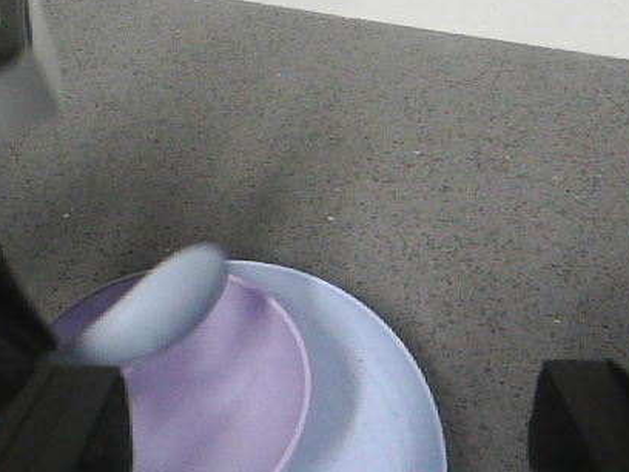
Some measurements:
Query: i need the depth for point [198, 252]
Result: Looks like 0.316 m.
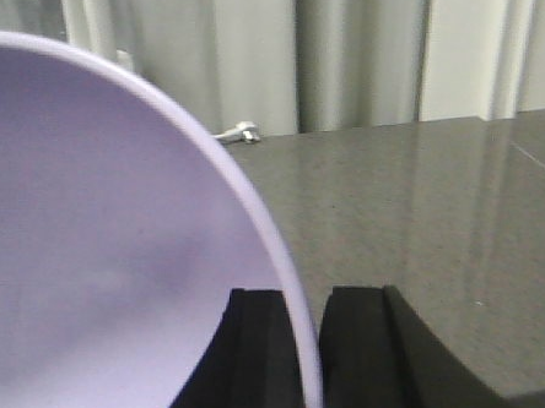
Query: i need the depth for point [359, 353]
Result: Looks like 0.099 m.
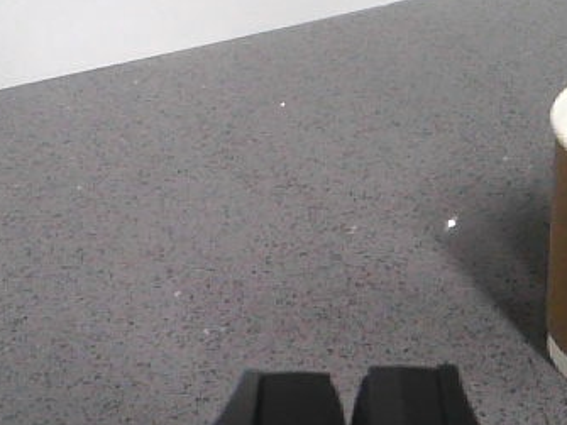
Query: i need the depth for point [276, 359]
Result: Looks like 0.408 m.
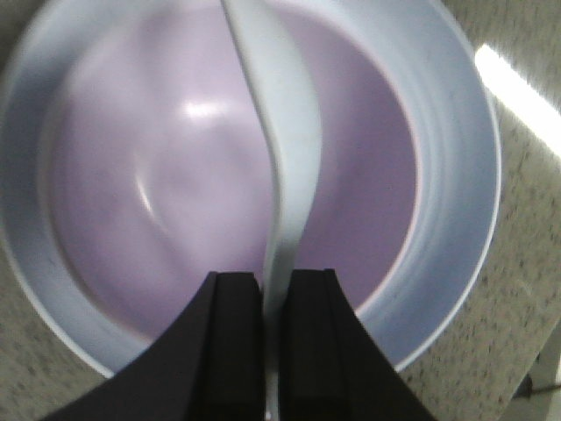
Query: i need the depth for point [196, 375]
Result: Looks like 0.074 m.
